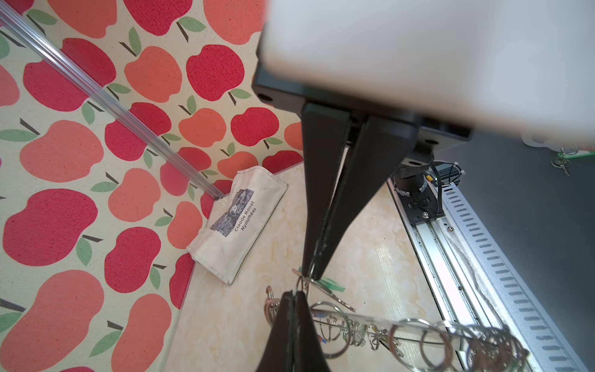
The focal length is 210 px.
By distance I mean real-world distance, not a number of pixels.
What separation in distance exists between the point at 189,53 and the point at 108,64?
26.0cm

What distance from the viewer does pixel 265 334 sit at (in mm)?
493

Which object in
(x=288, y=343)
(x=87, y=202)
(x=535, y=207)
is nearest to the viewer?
(x=288, y=343)

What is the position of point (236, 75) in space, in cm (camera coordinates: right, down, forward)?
(-17.6, -31.2, 65.1)

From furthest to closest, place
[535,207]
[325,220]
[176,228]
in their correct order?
[176,228]
[535,207]
[325,220]

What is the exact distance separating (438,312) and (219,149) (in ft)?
2.667

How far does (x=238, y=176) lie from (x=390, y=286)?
2.181 ft

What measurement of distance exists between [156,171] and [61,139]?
0.261 m

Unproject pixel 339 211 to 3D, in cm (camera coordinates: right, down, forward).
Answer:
(2.1, 1.2, 9.5)

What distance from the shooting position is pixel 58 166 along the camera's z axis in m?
0.562

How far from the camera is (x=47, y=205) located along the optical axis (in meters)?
0.521

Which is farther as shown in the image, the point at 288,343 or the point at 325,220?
the point at 325,220

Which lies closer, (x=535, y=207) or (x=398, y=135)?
(x=398, y=135)

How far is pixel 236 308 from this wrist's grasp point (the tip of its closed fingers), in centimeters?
57.4

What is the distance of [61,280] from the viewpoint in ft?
1.634

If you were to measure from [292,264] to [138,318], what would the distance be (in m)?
0.474

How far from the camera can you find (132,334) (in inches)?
22.71

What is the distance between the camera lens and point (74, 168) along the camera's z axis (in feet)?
1.931

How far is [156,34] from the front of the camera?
1.896 feet

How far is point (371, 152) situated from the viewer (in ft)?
0.275

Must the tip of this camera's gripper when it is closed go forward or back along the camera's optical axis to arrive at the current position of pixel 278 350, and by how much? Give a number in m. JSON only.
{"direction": "back", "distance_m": 0.032}

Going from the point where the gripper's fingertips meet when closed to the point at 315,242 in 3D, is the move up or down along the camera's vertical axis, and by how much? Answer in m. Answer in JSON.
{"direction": "up", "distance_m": 0.023}

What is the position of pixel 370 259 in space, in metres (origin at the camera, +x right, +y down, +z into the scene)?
(0.177, 0.165, 0.477)

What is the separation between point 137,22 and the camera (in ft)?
1.839

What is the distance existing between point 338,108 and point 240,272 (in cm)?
65.3

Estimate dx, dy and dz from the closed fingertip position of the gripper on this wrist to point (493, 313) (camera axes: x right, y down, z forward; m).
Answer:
(0.323, 0.147, 0.241)

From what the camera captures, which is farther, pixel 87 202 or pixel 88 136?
pixel 88 136
